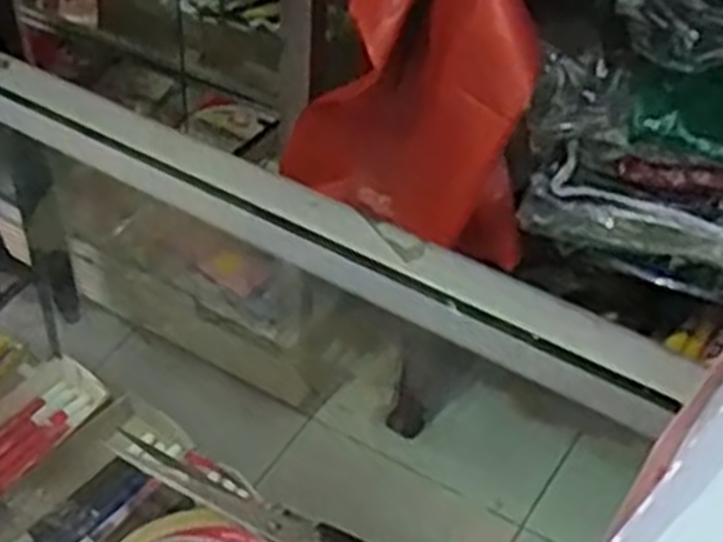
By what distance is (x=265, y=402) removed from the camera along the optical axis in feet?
5.565

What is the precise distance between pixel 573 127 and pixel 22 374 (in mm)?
741

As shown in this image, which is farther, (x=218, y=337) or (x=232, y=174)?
(x=218, y=337)

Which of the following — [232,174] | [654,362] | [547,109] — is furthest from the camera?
[547,109]

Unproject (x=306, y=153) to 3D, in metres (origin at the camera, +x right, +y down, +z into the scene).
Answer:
(-0.075, -0.151, 1.319)

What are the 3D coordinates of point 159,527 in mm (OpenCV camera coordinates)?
(-75, 96, 355)

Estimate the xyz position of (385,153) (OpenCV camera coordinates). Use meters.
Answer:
(0.025, -0.146, 1.295)

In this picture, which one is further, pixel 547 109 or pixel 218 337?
pixel 218 337

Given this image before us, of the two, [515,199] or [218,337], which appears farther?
[218,337]

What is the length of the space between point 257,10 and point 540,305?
3.469ft

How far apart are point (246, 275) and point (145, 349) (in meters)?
0.312

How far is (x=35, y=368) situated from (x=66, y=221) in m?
0.967

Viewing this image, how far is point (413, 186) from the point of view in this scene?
129.5 cm

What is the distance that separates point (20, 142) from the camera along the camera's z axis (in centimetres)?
146.5

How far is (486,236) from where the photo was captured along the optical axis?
1.206 metres

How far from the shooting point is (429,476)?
1863 millimetres

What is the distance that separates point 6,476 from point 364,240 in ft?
0.975

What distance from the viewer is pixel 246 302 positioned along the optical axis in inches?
62.25

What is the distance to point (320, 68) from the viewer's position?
4.254 ft

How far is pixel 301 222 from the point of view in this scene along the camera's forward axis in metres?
0.517

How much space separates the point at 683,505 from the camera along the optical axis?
1.213 ft

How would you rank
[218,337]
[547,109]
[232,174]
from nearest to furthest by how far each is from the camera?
[232,174], [547,109], [218,337]

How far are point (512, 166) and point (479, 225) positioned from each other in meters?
0.106
